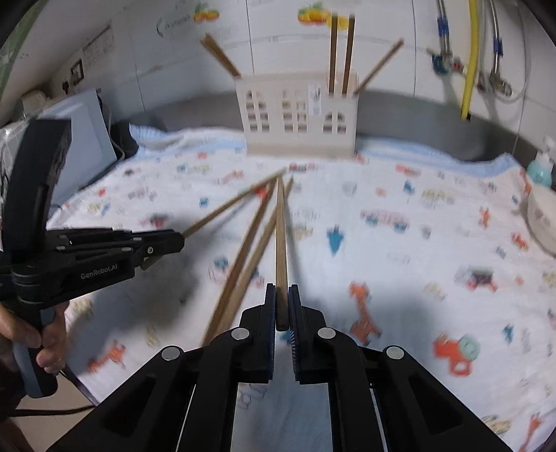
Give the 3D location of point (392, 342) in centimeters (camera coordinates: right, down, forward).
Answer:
(8.0, 8.1, 12.5)

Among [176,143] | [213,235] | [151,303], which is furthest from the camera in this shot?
[176,143]

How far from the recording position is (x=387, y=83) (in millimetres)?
337

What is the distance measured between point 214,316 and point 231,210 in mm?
134

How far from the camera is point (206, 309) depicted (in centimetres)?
16.2

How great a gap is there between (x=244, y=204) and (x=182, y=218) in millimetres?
78

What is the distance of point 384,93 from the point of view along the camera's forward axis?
0.341 meters

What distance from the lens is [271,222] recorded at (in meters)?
0.232

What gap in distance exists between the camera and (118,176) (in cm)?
41.4

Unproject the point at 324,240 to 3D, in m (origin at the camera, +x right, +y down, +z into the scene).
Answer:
(0.044, 0.013, 0.208)

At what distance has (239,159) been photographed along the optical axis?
0.374 metres

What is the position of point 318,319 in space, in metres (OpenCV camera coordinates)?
(0.017, 0.039, 0.088)

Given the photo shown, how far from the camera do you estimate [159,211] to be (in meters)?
0.275

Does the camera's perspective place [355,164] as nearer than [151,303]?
No

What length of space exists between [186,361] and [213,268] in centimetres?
13.4

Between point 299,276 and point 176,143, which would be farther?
point 176,143

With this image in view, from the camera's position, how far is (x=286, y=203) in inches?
10.14

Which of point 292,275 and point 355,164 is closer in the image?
point 292,275

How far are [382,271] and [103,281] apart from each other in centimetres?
20.4

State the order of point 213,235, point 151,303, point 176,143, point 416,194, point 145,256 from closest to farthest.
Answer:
point 145,256, point 151,303, point 213,235, point 416,194, point 176,143

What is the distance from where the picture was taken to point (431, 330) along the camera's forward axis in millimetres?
125

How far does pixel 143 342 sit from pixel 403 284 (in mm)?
219

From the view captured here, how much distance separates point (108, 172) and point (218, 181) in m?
0.401
